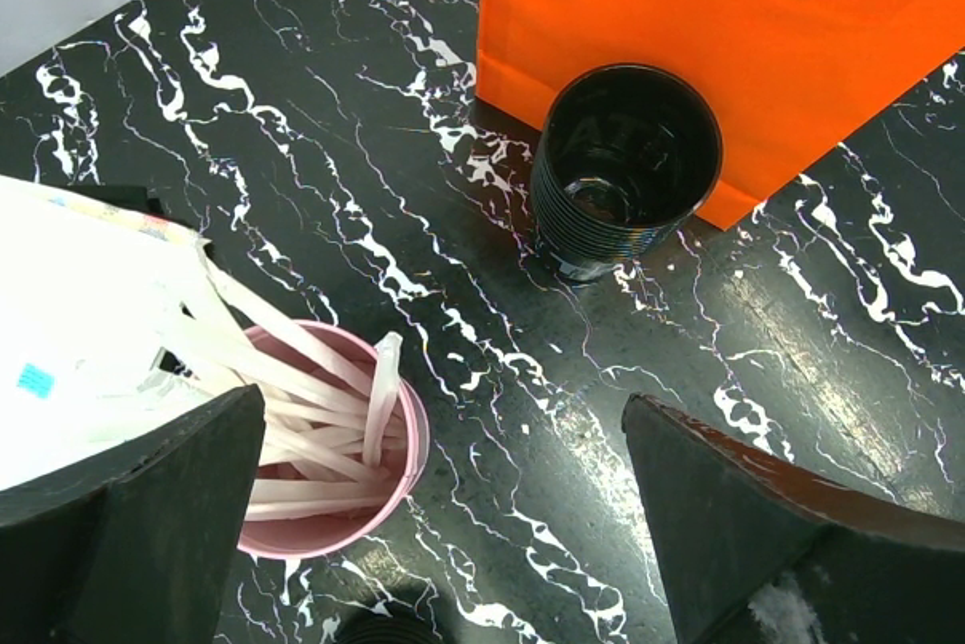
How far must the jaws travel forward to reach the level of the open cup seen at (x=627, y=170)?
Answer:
Roughly 239 mm
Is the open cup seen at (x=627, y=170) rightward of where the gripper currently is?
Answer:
Yes
